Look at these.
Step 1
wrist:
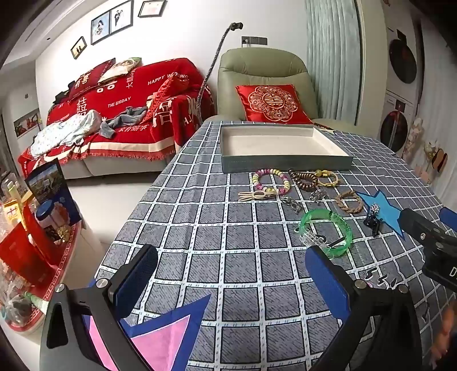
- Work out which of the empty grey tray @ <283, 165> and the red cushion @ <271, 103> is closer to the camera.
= empty grey tray
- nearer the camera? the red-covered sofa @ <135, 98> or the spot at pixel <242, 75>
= spot at pixel <242, 75>
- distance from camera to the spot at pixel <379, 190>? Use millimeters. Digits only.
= 274
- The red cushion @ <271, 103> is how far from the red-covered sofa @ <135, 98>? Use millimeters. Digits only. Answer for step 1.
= 1270
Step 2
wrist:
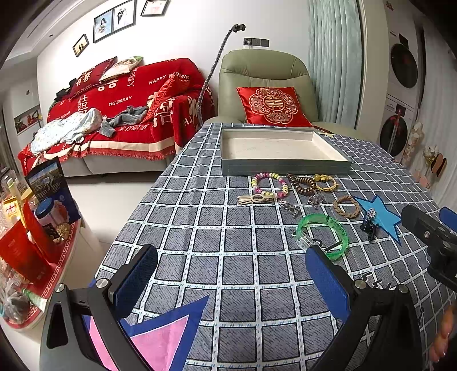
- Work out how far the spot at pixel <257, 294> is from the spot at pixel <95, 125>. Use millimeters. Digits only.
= 1700
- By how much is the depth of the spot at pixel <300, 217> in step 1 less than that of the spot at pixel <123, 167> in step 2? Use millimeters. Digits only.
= 903
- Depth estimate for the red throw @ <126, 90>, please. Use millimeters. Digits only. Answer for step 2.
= 1291
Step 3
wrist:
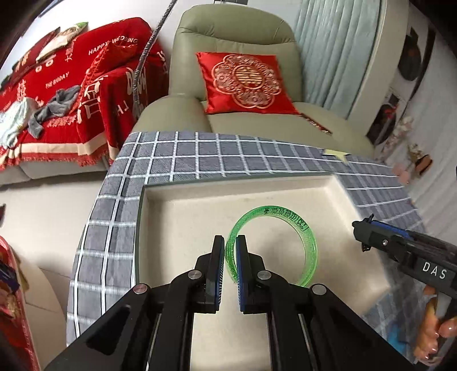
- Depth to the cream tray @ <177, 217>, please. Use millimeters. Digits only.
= 207
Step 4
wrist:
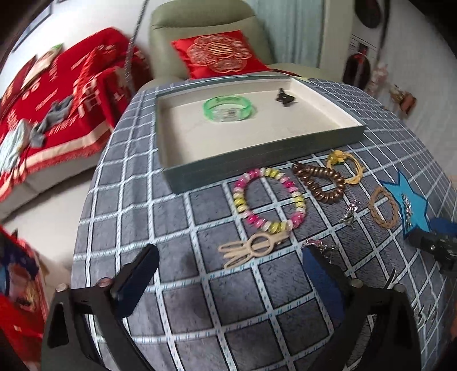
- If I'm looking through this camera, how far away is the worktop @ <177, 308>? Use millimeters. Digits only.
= 109
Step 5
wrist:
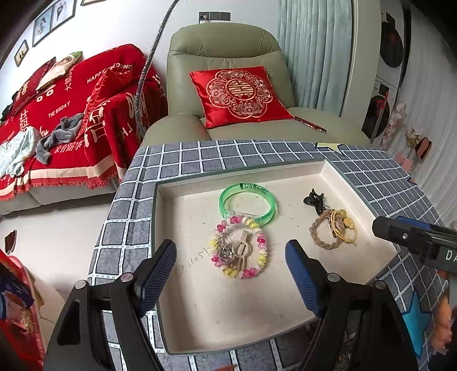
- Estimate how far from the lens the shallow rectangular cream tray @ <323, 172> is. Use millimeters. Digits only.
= 295
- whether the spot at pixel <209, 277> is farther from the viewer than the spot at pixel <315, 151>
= No.
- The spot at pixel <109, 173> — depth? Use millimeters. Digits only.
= 661
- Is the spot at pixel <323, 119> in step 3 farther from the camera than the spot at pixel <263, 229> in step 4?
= Yes.
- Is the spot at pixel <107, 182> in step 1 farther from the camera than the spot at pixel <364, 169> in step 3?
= Yes.
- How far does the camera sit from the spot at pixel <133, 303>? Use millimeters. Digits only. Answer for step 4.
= 66
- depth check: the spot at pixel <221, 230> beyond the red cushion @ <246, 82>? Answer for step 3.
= No.
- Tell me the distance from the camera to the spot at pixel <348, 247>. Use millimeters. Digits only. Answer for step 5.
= 191
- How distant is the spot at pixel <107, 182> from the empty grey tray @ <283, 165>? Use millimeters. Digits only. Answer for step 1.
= 1601
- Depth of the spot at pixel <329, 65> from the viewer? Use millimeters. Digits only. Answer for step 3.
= 697
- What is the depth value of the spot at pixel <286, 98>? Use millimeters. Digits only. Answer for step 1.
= 968
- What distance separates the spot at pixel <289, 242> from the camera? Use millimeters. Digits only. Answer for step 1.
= 200
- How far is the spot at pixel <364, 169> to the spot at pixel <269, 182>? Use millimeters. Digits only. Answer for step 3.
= 319
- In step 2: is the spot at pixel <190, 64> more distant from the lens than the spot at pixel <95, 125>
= Yes.
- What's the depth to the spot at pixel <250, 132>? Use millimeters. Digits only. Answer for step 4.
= 221
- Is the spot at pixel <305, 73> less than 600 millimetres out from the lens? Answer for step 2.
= No.
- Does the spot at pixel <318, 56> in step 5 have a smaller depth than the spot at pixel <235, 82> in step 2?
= Yes.
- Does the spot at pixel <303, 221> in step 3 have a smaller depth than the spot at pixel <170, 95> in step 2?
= Yes.
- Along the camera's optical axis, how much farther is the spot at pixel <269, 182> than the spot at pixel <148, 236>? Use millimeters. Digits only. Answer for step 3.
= 59
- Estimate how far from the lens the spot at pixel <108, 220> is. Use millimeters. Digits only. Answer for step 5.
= 213
